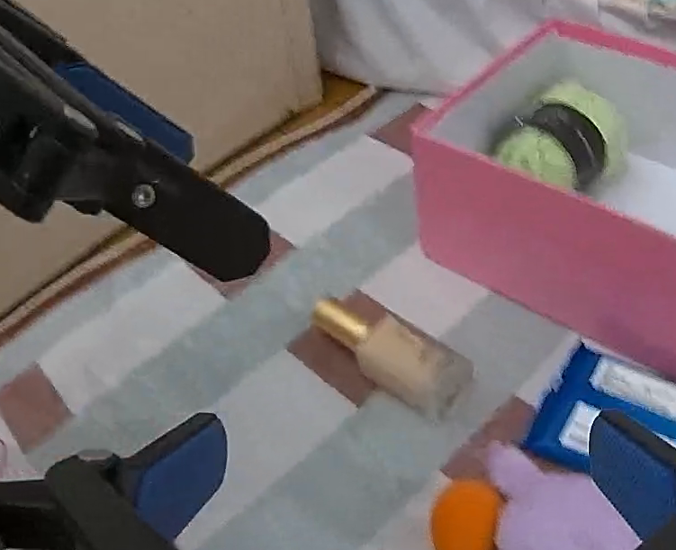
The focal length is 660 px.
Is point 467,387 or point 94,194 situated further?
point 467,387

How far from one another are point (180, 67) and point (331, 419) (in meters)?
0.29

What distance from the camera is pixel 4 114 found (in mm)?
106

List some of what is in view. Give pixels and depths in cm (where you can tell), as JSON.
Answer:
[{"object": "gold cap", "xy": [342, 322], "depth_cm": 39.8}, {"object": "purple plush toy", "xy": [551, 531], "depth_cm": 27.5}, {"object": "pink box", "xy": [595, 268], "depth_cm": 35.0}, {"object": "orange sponge", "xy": [465, 527], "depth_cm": 29.4}, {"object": "blue pack", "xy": [648, 404]}, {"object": "green yarn ball", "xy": [563, 134], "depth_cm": 42.7}]

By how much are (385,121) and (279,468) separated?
0.34 m

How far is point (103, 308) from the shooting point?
466mm

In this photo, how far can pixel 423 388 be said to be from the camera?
1.168 ft

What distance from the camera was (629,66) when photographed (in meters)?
0.45

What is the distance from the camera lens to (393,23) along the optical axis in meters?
0.58

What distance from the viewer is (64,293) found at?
1.582 feet

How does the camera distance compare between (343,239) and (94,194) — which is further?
(343,239)

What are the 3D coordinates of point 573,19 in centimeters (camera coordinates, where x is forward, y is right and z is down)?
(51.3, 19.6, -21.8)

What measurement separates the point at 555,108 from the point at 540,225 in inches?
4.92

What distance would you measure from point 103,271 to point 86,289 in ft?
0.07

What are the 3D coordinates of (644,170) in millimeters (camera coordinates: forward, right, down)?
(485, 241, -83)

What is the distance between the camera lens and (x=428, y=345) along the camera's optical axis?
1.207ft

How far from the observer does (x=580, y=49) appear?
476 mm

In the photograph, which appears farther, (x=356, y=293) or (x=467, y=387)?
(x=356, y=293)
